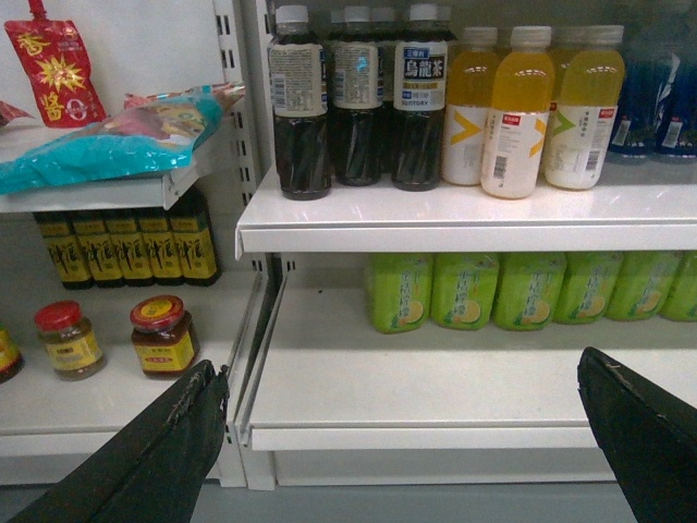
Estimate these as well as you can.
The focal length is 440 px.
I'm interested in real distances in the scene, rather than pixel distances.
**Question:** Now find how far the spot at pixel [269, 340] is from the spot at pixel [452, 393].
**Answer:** 30.6 cm

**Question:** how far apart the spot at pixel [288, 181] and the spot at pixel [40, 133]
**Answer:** Looks like 42.2 cm.

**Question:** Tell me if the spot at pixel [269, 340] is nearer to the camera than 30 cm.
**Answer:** no

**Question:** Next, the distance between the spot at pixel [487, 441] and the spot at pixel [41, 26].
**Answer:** Somewhere around 85.8 cm.

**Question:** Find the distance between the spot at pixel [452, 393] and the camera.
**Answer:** That's 61.9 cm.

